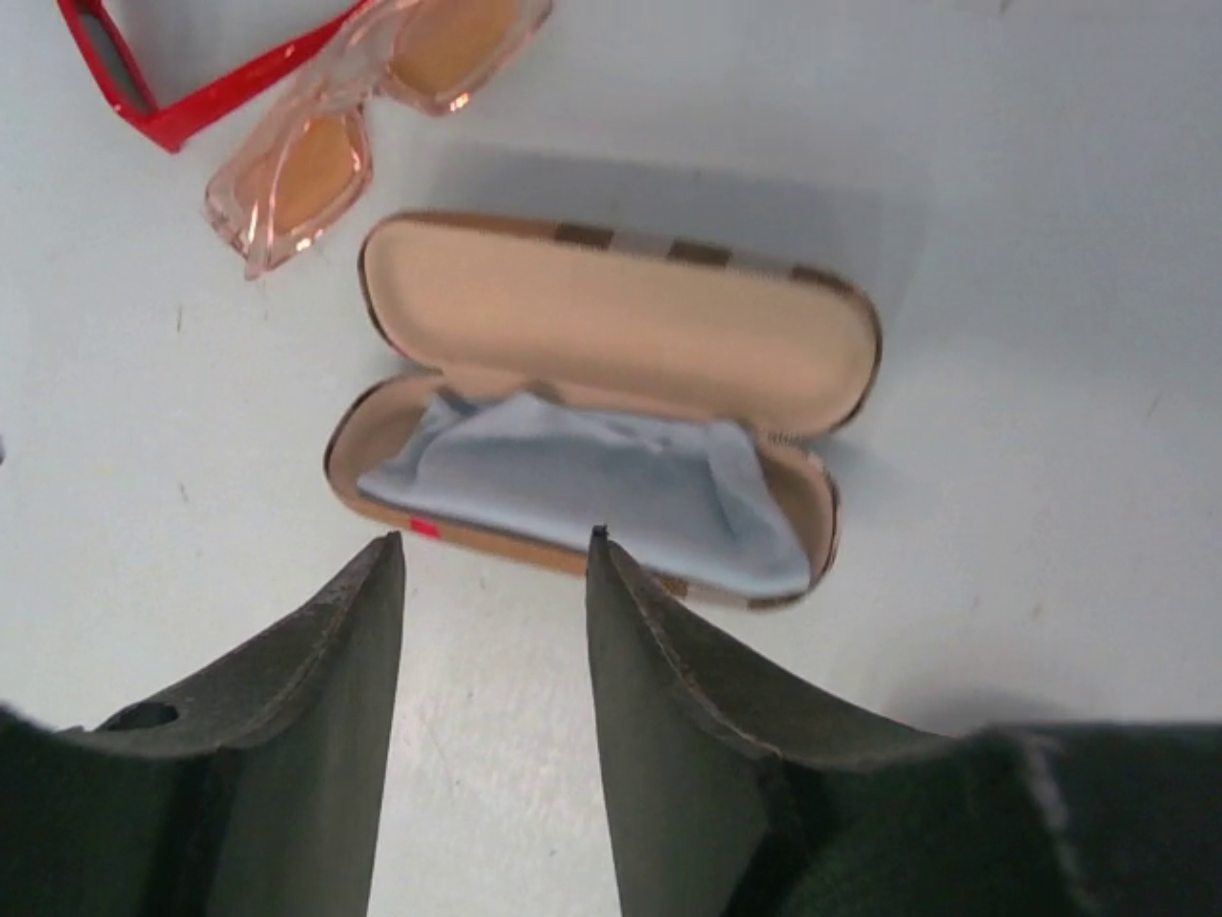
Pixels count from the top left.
the pale blue cloth located at 526,467 len (millimetres):
122
dist the pale blue cloth located at 526,467 to the case located at 610,319 (millimetres):
53
